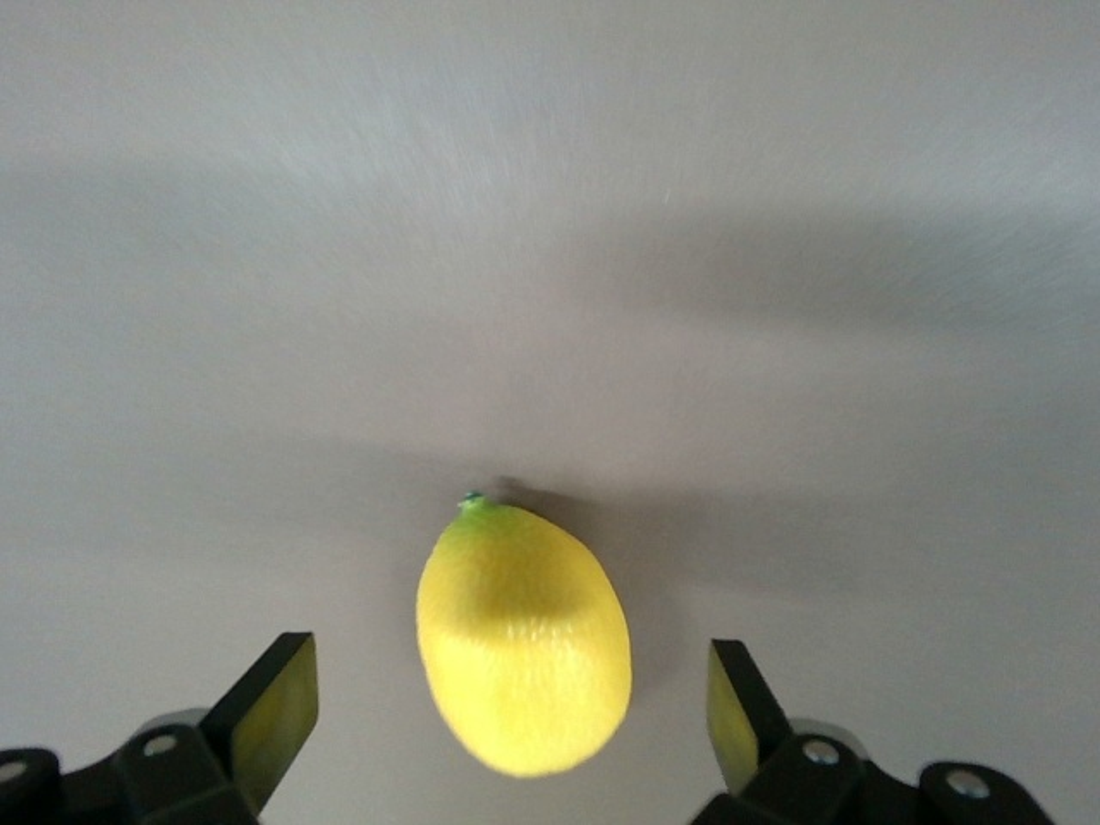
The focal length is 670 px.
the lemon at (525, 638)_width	0.060 metres
